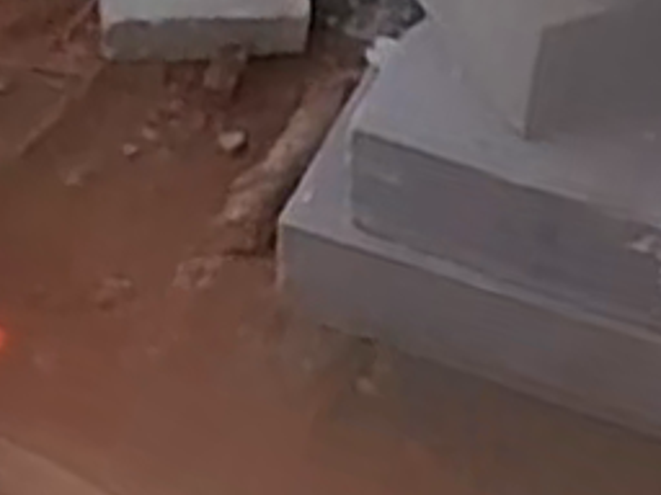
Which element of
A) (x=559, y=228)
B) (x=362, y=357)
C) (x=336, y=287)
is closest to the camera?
(x=559, y=228)

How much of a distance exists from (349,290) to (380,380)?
167 mm

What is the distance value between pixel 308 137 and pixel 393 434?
301 millimetres

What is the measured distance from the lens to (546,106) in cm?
111.1

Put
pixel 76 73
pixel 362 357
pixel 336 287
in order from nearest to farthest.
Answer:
pixel 336 287 → pixel 362 357 → pixel 76 73

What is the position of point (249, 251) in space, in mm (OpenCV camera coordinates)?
(-70, 3, 1440)

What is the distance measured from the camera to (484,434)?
1.307 meters

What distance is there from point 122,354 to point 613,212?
0.480 m

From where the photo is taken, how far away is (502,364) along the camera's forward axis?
47.19 inches

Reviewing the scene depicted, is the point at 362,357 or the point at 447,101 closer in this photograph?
the point at 447,101

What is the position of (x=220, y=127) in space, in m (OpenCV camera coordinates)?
(-0.104, -0.114, 1.568)

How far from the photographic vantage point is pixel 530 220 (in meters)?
1.094

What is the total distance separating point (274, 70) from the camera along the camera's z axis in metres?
1.634

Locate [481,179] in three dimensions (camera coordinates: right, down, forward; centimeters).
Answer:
(10.1, -4.6, 109.5)

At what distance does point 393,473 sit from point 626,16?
421 millimetres

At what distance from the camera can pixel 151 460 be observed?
4.238 feet

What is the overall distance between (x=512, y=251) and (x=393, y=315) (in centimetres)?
12.0

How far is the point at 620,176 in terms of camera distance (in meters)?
1.096

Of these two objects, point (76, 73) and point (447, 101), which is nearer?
point (447, 101)

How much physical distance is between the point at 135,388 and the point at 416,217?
13.07 inches

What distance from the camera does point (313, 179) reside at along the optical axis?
3.893ft

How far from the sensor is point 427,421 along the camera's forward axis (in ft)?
4.328
